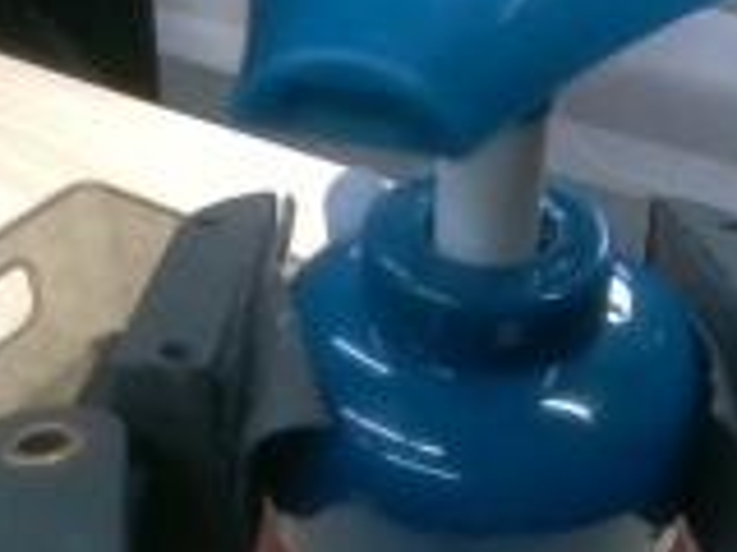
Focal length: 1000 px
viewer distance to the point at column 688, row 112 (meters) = 1.90
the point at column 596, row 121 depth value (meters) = 1.87
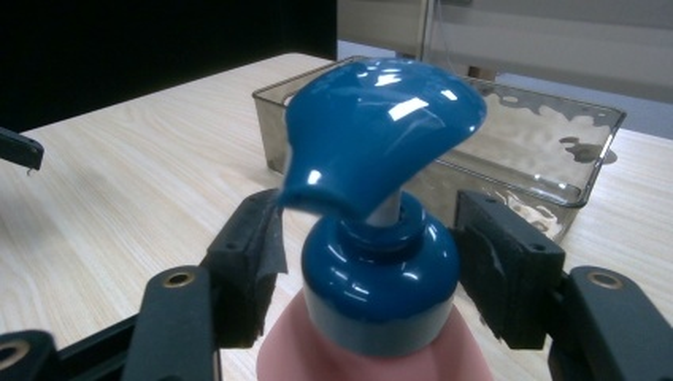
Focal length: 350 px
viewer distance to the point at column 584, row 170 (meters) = 0.29
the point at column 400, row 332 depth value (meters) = 0.07
